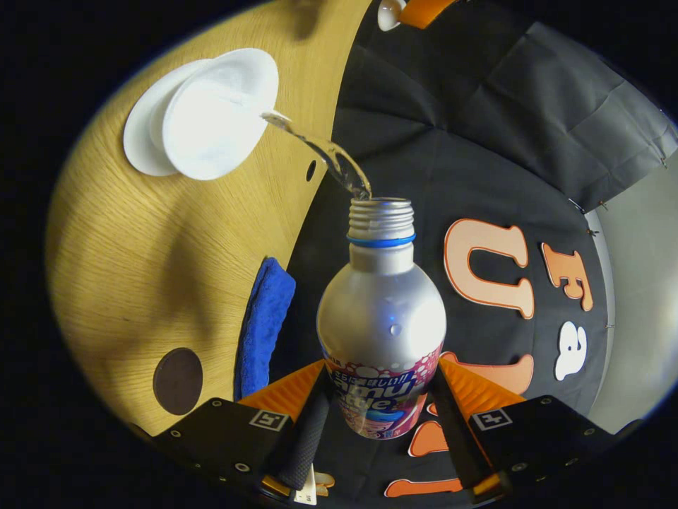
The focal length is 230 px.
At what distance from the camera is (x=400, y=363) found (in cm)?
7.3

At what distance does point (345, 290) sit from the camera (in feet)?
0.27

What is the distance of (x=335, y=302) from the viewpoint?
0.08 metres

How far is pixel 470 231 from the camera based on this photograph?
44.4cm

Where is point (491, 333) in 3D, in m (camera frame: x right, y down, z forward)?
(0.300, 0.183, 0.352)

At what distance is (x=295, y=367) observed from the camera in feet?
1.21

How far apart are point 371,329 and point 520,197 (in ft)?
2.29

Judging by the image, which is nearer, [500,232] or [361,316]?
[361,316]

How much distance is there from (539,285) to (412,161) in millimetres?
500

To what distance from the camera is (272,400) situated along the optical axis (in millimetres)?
78

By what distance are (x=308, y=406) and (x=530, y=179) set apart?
0.83m

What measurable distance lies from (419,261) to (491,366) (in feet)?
0.97

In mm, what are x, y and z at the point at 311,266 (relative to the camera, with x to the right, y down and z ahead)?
(-55, 27, 440)

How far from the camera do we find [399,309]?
7.4cm

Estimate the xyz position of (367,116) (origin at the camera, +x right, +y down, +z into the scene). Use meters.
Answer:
(0.066, -0.488, 0.576)

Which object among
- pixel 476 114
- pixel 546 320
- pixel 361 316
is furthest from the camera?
pixel 476 114

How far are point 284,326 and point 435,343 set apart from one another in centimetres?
36.8

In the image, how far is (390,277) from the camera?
7.9 cm

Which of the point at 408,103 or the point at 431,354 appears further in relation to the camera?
the point at 408,103

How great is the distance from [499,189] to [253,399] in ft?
2.32

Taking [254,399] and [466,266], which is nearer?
[254,399]

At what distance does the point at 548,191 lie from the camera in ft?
1.58

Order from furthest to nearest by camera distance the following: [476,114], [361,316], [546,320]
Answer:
[476,114], [546,320], [361,316]
